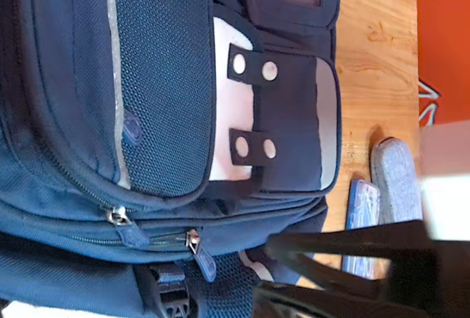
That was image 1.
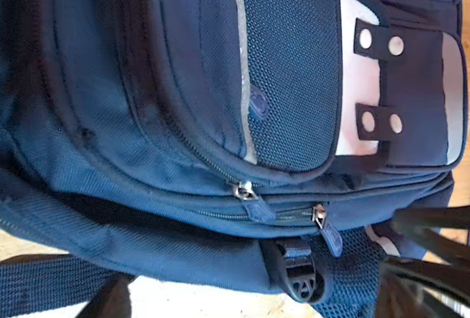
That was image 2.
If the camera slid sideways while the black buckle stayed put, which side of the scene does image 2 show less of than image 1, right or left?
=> Right
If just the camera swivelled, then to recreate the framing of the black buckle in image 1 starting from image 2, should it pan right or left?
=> Right
